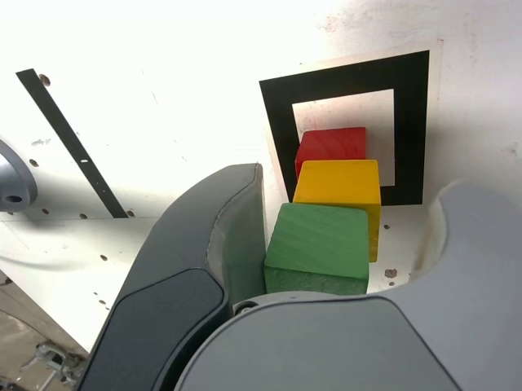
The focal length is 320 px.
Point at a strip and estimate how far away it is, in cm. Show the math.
Position in the image: (42, 98)
Endpoints: (24, 70), (122, 218)
Apparent size = sqrt((122 - 24)**2 + (218 - 70)**2) = 178 px
Physical size ~ 14.9 cm
Depth = focal length * physical size / apparent size = 320 * 14.9 / 178 = 26.8 cm
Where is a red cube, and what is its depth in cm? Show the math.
Position in the image: (332, 144)
Endpoints: (296, 156), (364, 137)
Apparent size = sqrt((364 - 296)**2 + (156 - 137)**2) = 71 px
Physical size ~ 4.4 cm
Depth = focal length * physical size / apparent size = 320 * 4.4 / 71 = 19.8 cm
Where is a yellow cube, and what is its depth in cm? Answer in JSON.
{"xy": [329, 182], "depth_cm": 16.1}
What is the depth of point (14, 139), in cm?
29.3
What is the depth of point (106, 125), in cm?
25.6
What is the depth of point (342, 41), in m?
0.178
